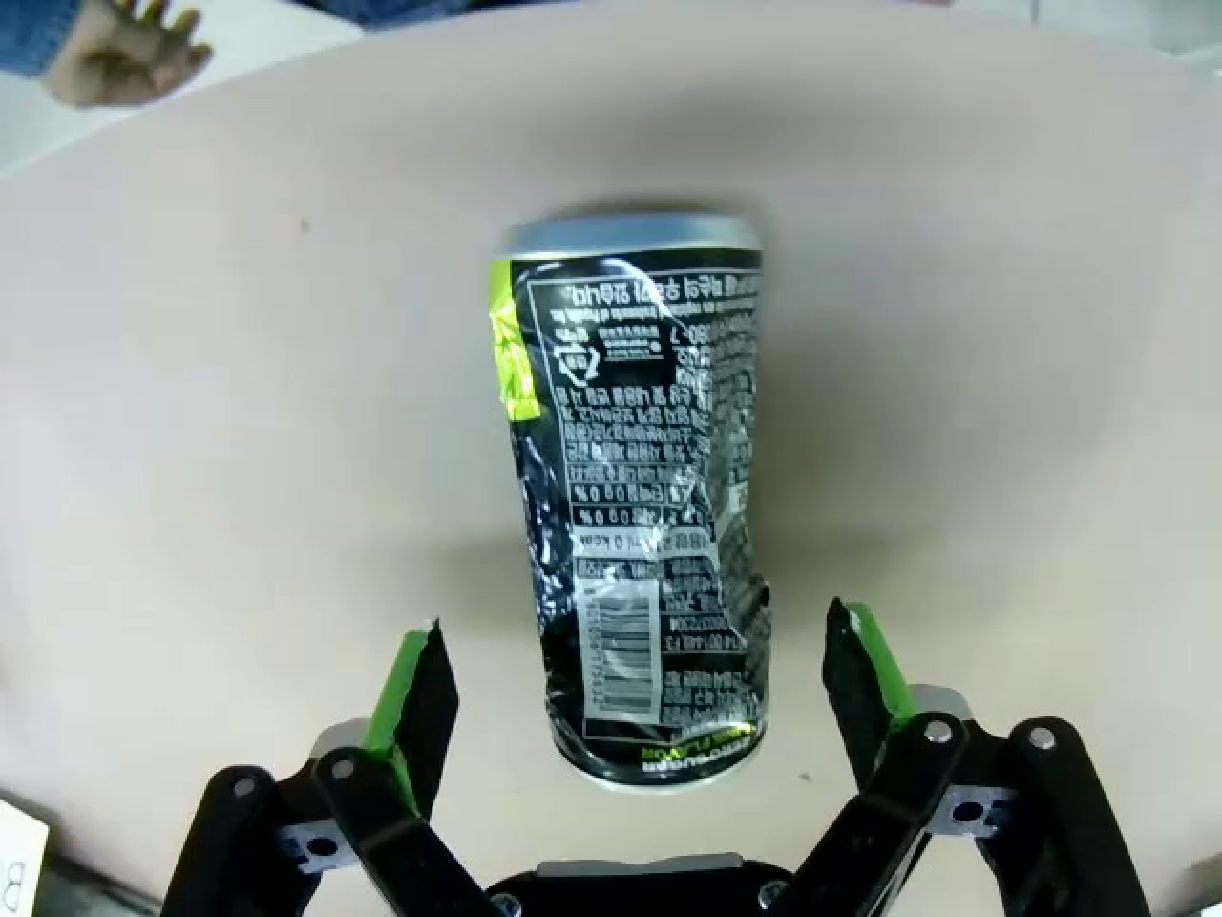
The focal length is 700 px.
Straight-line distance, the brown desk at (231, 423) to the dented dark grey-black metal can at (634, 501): 122mm.
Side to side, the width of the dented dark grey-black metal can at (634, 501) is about 43mm.
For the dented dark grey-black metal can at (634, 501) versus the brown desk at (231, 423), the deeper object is the brown desk.
